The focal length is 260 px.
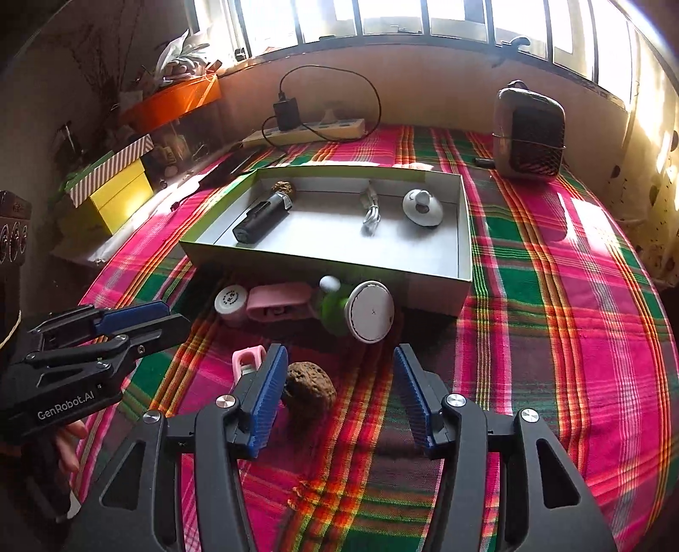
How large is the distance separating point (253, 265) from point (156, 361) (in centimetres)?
11.6

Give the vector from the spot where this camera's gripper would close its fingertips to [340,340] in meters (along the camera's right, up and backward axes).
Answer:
(0.001, 0.001, -0.037)

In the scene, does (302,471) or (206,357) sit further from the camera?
(206,357)

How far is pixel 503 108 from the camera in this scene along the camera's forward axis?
22.5 centimetres

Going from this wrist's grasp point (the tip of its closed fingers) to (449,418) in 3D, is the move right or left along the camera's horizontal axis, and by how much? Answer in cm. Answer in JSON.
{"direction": "right", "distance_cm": 3.4}

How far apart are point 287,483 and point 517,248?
25.6cm

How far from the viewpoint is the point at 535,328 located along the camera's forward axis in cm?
14.6

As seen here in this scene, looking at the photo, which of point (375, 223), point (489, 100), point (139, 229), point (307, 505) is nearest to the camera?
point (307, 505)

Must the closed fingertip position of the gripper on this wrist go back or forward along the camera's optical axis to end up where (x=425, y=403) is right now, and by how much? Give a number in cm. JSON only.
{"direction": "back", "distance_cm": 5.4}

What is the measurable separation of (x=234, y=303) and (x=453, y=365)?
150 millimetres

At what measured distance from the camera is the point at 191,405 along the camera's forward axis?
0.143 m

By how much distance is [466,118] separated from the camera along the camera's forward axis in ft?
1.418

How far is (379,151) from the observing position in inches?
14.64

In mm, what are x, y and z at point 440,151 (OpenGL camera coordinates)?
(170, 219, -365)

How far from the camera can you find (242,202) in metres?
0.285

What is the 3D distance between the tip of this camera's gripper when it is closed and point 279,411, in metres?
0.052

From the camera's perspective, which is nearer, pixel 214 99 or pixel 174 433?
pixel 174 433

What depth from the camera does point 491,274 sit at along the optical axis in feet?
0.602

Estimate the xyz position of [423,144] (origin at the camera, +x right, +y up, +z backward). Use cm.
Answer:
(15.1, 24.6, -39.2)

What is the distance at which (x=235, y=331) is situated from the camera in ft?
0.594

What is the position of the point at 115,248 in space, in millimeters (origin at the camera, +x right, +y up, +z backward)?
(-379, 62, -322)

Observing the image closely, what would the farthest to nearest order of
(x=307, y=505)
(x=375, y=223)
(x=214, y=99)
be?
(x=214, y=99) > (x=375, y=223) > (x=307, y=505)

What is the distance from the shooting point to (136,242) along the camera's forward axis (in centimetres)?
31.1

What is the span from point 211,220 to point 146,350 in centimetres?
17.0

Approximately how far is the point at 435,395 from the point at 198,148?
69.3cm

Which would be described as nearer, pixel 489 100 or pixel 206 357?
pixel 206 357

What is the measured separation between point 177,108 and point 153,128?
0.077m
